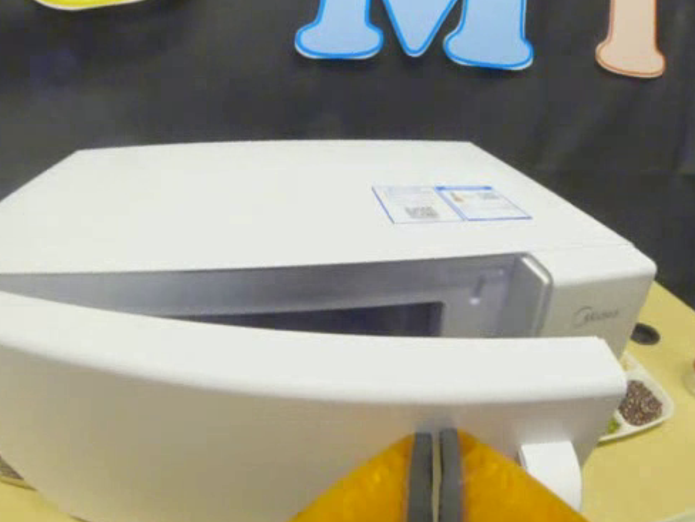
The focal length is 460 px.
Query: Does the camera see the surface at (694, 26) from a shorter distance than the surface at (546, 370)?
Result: No.
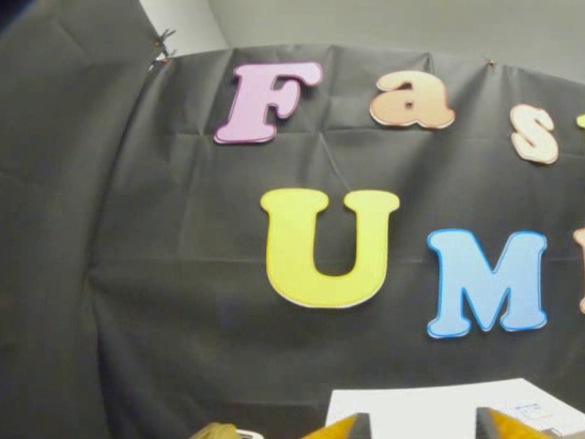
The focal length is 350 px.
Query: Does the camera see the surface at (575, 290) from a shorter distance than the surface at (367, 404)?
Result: No.
